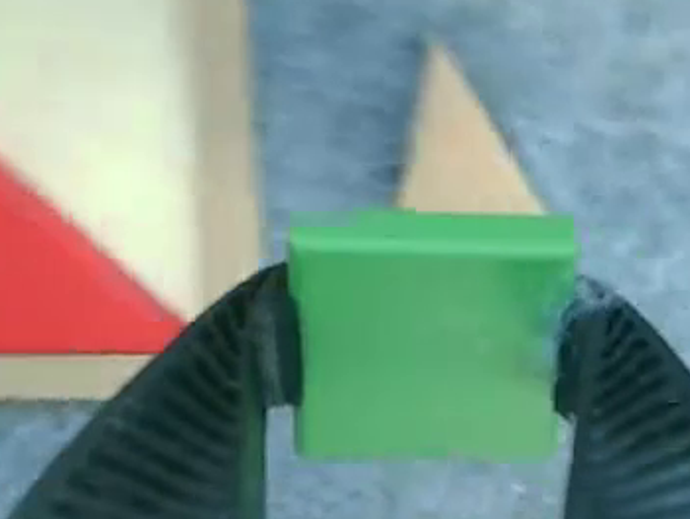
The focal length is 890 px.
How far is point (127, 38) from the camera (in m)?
0.174
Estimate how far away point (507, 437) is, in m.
0.121
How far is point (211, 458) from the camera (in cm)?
8.9
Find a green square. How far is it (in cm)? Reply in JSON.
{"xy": [426, 352], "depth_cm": 11.7}
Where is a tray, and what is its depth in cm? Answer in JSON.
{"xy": [221, 16], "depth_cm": 17.0}
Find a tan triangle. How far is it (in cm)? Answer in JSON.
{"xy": [458, 164], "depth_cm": 17.1}
